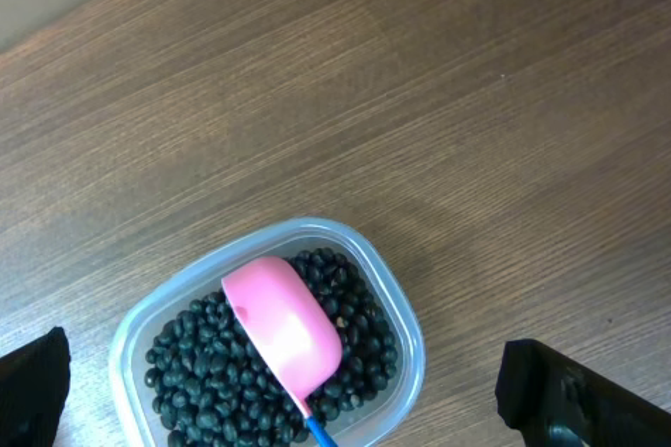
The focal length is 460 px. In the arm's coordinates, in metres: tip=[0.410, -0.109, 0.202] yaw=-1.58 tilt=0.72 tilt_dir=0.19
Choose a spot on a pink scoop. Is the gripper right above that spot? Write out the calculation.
Pink scoop: at (278, 312)
Spot straight below the gripper: (340, 338)
Gap right in the picture ≈ -0.027 m
Gap up in the picture ≈ 0.012 m
Picture right, in the arm's axes = (cos(yaw), sin(yaw)) = (cos(-1.58), sin(-1.58)) = (-0.009, -1.000)
Picture up, in the arm's axes = (-sin(yaw), cos(yaw)) = (1.000, -0.009)
Move = gap right · picture right + gap up · picture up = -0.027 · (-0.009, -1.000) + 0.012 · (1.000, -0.009) = (0.012, 0.027) m
New position = tip + move = (0.410, -0.109) + (0.012, 0.027) = (0.422, -0.082) m
Distance to move = √(0.012² + 0.027²) = 0.030 m
Lined up (within 0.02 m)? 0.030 ≥ 0.02, so no
